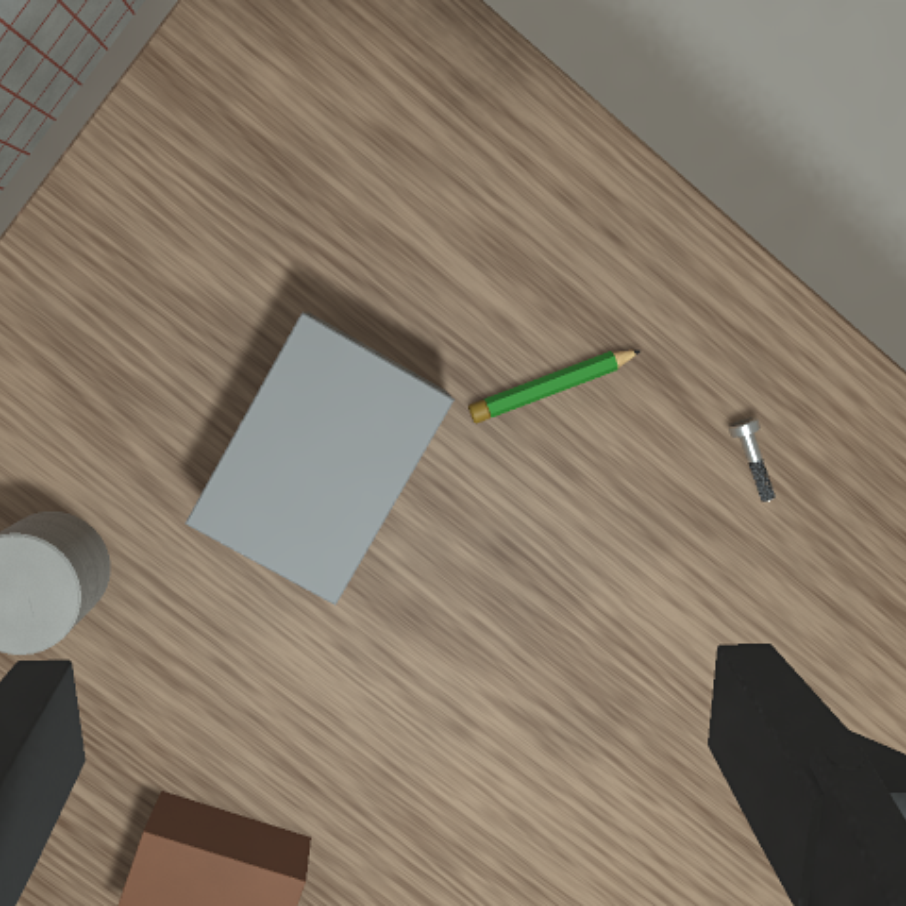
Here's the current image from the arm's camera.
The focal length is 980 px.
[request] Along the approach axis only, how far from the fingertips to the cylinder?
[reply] roughly 27.1 cm
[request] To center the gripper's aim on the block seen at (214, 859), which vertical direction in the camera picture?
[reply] down
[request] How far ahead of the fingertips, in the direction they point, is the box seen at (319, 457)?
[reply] roughly 28.1 cm
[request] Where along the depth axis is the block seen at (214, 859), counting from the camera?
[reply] roughly 48.6 cm
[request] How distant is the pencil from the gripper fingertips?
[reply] roughly 34.5 cm
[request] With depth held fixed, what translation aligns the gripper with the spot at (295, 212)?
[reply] left: 4.6 cm, up: 5.2 cm
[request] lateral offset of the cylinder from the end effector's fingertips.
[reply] left: 16.5 cm
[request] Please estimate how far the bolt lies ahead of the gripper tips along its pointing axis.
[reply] roughly 32.7 cm
